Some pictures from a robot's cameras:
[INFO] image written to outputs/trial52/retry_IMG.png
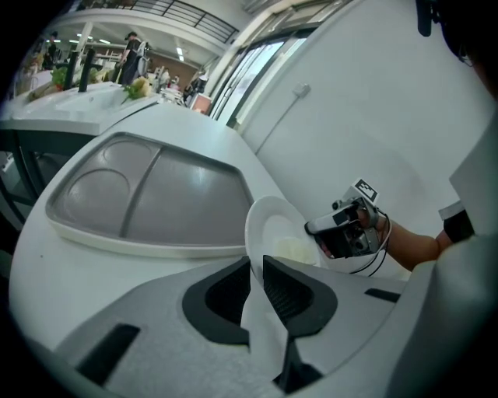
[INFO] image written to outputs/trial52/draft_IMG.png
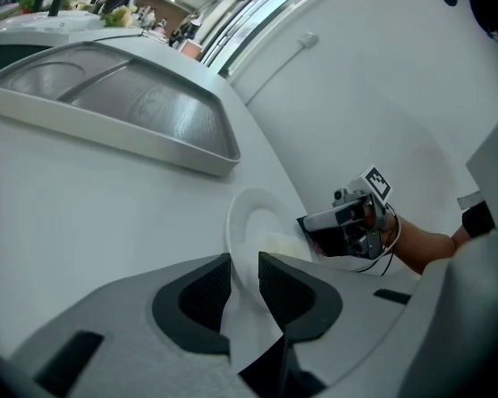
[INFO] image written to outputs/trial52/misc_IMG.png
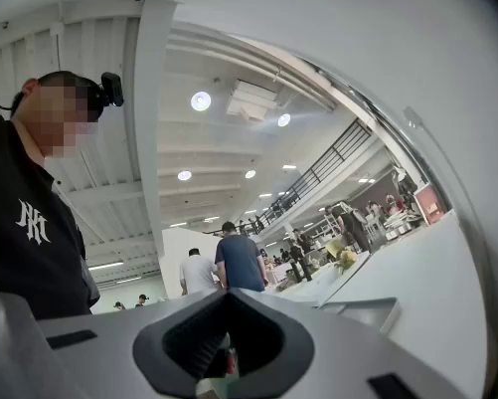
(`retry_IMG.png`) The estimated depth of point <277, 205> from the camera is 17 cm.
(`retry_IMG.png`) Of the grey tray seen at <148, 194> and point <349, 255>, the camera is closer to the grey tray seen at <148, 194>.
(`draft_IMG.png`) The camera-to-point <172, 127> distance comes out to 14 cm.
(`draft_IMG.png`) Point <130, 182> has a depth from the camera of 9 cm.
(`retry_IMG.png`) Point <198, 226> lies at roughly 17 cm from the camera.
